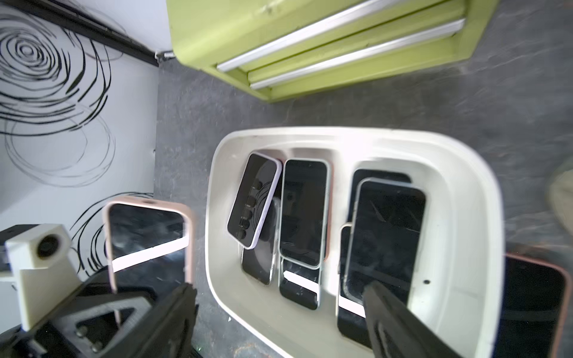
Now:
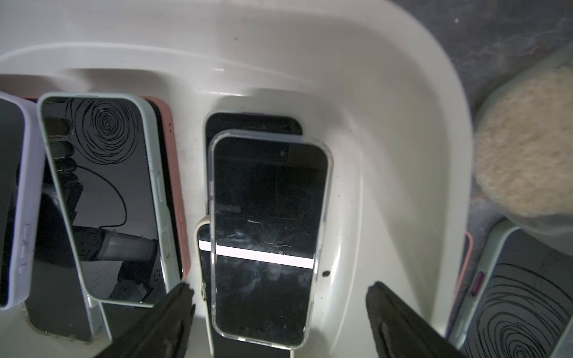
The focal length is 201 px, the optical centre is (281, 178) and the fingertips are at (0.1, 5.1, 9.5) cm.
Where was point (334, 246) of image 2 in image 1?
[433, 259]
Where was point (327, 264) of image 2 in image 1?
[427, 273]
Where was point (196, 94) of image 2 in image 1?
[348, 160]
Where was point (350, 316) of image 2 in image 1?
[445, 322]
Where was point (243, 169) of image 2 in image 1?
[375, 197]
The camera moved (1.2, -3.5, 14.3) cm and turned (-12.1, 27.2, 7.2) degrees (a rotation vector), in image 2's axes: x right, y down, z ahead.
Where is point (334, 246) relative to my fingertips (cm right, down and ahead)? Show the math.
In image 1: (433, 259)
Lens distortion: small
Corrected for the turn = (433, 259) rotated by (12.1, -27.2, -7.2) degrees = (317, 192)
Parallax in y = 192 - 246 = -54 px
Pixels from centre = 192 - 178 = 14 px
Depth = (focal length · move down - pixels from centre · move ahead) / parallax = (201 · (-3.5) - 14 · 14.3) / (-54) = (-703.5 - 200.2) / (-54) = -903.7 / (-54) = 16.7 cm
Right of the camera ≈ 4.5 cm
Down from the camera ≈ 5.2 cm
Offset = (right, down, depth) - fingertips = (4.5, 5.2, 16.7) - (0.1, 5.1, 9.5) = (4.4, 0.1, 7.2) cm
Between the fingers? no
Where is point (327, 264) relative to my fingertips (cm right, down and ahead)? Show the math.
In image 1: (427, 273)
Lens distortion: small
Corrected for the turn = (427, 273) rotated by (12.1, -27.2, -7.2) degrees = (313, 203)
Parallax in y = 203 - 264 = -61 px
Pixels from centre = 203 - 178 = 25 px
Depth = (focal length · move down - pixels from centre · move ahead) / parallax = (201 · (-3.5) - 25 · 14.3) / (-61) = (-703.5 - 357.5) / (-61) = -1061 / (-61) = 17.4 cm
Right of the camera ≈ 4.0 cm
Down from the camera ≈ 6.9 cm
Offset = (right, down, depth) - fingertips = (4.0, 6.9, 17.4) - (0.1, 5.1, 9.5) = (3.9, 1.8, 7.9) cm
Between the fingers? no
